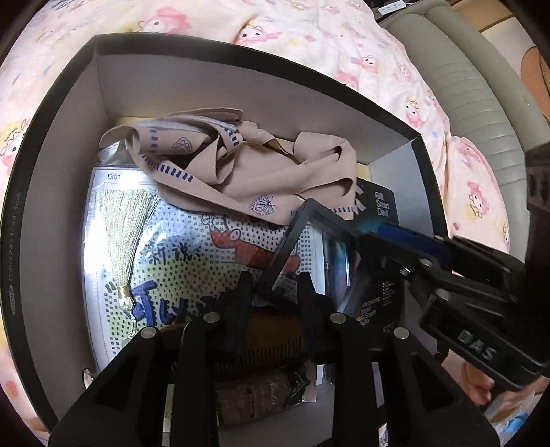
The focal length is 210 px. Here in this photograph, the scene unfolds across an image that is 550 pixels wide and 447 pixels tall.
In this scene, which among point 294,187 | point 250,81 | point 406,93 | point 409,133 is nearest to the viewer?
point 250,81

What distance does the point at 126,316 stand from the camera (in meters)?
0.09

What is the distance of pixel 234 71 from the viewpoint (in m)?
0.09

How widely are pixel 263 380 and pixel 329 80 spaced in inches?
7.00

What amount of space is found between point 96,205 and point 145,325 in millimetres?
71

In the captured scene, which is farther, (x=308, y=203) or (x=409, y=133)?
(x=409, y=133)

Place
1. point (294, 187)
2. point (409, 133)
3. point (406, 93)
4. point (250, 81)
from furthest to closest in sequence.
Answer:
1. point (406, 93)
2. point (409, 133)
3. point (294, 187)
4. point (250, 81)

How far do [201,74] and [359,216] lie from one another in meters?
0.14

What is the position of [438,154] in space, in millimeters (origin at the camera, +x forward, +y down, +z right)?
(302, -139, 322)

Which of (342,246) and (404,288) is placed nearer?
(342,246)

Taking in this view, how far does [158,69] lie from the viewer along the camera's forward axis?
7.5 cm

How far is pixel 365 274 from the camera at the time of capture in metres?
0.13

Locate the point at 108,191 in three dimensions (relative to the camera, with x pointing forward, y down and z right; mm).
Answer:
(90, -19, -90)

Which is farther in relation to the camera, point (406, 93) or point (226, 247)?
point (406, 93)

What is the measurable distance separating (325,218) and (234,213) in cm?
5.5

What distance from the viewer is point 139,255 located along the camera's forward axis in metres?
0.10

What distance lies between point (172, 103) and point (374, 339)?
0.517 feet

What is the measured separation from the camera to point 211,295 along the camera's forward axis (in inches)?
4.26

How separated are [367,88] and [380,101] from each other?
0.107 ft

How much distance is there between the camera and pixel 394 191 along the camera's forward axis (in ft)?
0.61

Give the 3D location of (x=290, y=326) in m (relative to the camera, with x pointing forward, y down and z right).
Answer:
(0.115, 0.059, 0.011)

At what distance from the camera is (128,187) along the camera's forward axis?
0.10m

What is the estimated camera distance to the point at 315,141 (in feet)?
0.48
